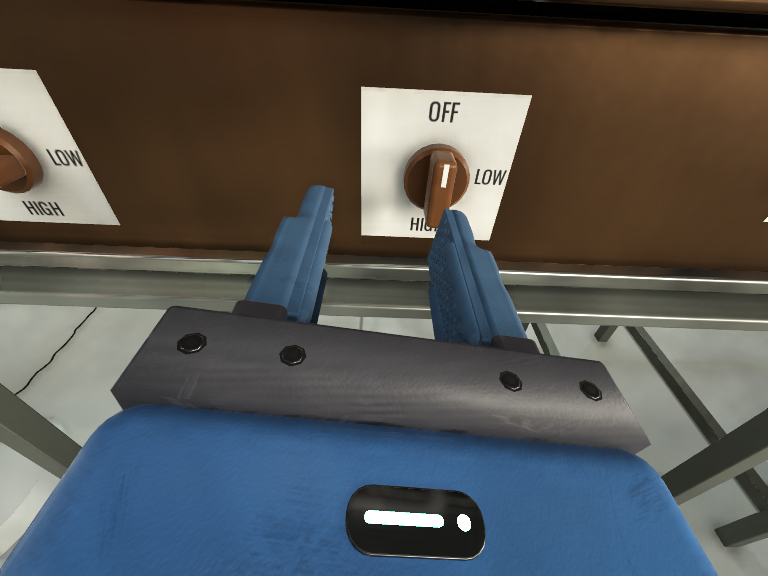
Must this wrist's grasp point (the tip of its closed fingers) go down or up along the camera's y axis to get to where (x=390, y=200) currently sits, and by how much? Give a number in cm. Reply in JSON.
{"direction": "up", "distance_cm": 2.7}

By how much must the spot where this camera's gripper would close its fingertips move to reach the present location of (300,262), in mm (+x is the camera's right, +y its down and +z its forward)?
(-24, 21, -54)

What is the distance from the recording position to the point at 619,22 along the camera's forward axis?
0.15 m

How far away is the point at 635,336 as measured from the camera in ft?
4.02

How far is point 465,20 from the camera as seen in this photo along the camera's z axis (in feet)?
0.50

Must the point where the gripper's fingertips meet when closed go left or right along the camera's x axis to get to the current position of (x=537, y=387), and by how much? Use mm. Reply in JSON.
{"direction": "right", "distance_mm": 31}

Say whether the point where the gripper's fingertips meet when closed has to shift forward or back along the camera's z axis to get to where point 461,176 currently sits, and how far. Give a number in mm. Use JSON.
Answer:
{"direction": "forward", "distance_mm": 36}

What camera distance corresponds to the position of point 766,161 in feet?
0.63

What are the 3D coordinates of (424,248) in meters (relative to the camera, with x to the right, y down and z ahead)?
(0.029, -0.028, 0.233)

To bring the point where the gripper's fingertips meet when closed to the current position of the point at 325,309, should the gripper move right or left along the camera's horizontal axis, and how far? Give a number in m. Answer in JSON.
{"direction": "left", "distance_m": 0.039}

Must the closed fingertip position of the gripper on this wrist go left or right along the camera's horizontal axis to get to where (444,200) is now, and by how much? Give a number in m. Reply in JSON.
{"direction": "right", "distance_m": 0.032}

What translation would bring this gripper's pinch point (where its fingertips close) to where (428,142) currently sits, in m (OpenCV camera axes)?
(0.025, -0.053, 0.035)

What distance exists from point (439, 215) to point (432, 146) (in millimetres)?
38

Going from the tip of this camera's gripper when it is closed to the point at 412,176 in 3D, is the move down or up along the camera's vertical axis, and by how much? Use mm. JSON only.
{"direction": "up", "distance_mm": 35}

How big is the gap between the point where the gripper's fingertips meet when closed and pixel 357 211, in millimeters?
70

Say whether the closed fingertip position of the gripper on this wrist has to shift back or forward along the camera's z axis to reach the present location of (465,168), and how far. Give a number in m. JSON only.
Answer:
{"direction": "forward", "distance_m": 0.033}

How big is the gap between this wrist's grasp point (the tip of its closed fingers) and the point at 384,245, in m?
0.08

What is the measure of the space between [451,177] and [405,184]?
0.03 metres

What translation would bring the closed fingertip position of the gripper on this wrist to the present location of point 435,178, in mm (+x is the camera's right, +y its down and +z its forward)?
(26, -27, 17)

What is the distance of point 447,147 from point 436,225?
4.2cm
